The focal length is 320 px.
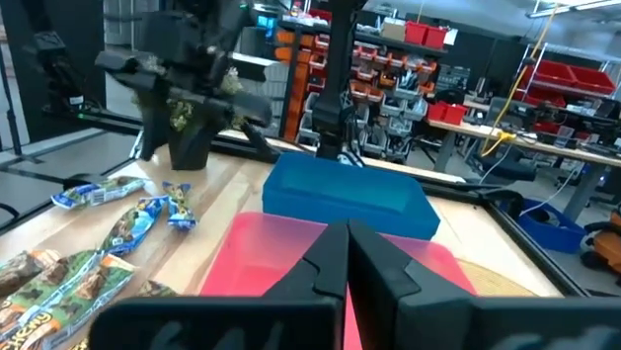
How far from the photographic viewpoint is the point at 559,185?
3229 millimetres

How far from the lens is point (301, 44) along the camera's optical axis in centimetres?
238.2

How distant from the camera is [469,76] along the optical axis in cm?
378.4

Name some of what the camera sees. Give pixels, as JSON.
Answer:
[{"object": "red tray", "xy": [293, 255]}]

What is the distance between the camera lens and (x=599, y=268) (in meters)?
2.26

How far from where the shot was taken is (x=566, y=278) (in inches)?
18.49

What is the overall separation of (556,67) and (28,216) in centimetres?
452.9

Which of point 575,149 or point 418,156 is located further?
point 418,156

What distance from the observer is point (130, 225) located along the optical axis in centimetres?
38.5

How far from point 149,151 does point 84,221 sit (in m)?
0.21

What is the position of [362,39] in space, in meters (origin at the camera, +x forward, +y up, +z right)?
(2.064, 0.877, 0.339)

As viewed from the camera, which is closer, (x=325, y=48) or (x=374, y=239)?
(x=374, y=239)

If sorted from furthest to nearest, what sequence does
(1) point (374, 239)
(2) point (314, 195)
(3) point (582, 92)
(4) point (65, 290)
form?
(3) point (582, 92) > (2) point (314, 195) > (4) point (65, 290) > (1) point (374, 239)

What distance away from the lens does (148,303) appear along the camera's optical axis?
0.04 metres

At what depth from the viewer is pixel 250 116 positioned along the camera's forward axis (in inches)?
13.81

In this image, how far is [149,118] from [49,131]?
254.3 cm

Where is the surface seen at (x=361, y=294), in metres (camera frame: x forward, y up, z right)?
(0.081, -0.030, 0.013)

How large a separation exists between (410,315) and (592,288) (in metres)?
2.78
